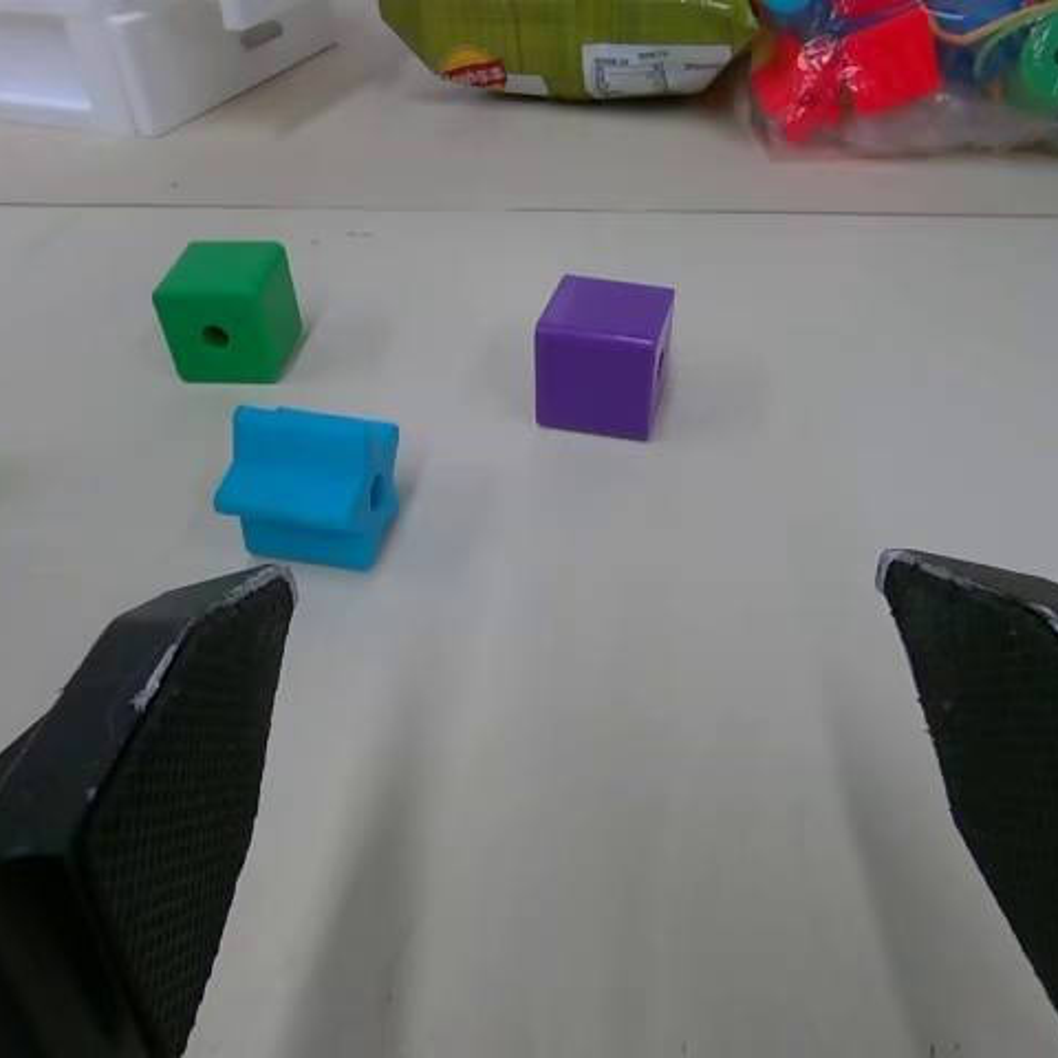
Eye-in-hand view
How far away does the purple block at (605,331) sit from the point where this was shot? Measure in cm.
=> 19.8
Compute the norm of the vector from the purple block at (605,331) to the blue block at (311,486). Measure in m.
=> 0.076
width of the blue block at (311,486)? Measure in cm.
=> 3.6
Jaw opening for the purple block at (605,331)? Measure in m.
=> 0.031
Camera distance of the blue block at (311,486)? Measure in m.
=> 0.175
